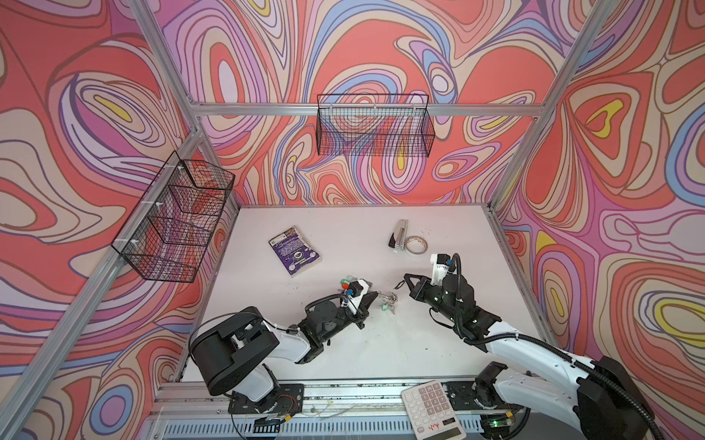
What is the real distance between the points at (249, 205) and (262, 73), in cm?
59.4
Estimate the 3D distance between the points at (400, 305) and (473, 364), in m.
0.275
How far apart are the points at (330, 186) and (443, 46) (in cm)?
65.2
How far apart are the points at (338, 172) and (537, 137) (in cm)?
77.1
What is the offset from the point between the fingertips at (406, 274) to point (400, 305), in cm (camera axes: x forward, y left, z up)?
10.2, 0.1, -12.4
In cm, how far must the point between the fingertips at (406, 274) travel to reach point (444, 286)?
20.0
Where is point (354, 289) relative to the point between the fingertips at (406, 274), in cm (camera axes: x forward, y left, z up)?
-14.7, 15.9, -1.5
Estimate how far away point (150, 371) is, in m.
0.738
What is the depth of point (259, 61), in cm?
83.7
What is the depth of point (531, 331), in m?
0.889
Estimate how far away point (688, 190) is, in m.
0.539
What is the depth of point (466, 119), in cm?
99.5
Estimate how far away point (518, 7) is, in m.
0.747
